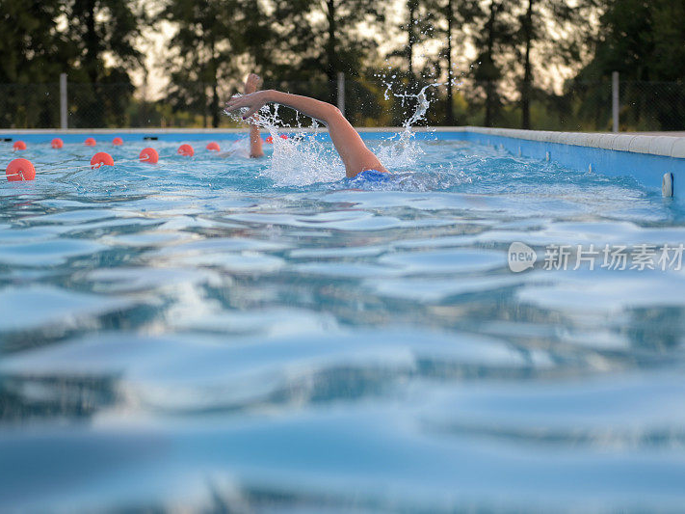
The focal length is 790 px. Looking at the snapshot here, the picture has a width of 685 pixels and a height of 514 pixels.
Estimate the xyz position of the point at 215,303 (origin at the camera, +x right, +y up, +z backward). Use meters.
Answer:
(-0.36, -0.13, -2.22)

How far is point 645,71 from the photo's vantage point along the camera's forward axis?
2219cm

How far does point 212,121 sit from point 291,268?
19.4 meters

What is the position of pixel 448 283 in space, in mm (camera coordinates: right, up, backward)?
(331, -81, -2485)

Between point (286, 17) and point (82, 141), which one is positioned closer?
point (82, 141)

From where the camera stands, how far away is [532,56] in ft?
78.3

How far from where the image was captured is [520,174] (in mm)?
6649

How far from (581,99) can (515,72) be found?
325 cm

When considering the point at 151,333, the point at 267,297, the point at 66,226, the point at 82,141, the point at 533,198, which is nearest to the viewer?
the point at 151,333

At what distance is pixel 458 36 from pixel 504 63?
5.28 feet

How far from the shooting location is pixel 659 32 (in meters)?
21.2

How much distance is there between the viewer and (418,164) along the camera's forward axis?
8655mm

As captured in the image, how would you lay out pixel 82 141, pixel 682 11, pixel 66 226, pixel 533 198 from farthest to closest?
pixel 682 11 → pixel 82 141 → pixel 533 198 → pixel 66 226

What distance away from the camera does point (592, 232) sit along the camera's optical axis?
11.7ft

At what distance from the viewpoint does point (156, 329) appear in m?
1.96

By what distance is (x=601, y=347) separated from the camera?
1.83 m

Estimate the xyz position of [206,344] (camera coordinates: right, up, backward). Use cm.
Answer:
(-31, -20, -183)

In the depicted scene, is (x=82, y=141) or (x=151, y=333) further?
(x=82, y=141)

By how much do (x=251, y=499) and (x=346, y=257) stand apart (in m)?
1.83

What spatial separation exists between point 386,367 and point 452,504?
22.1 inches

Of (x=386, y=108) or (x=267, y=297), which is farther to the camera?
(x=386, y=108)

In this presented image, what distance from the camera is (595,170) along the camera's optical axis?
21.8 feet

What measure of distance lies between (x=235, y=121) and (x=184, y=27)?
413cm
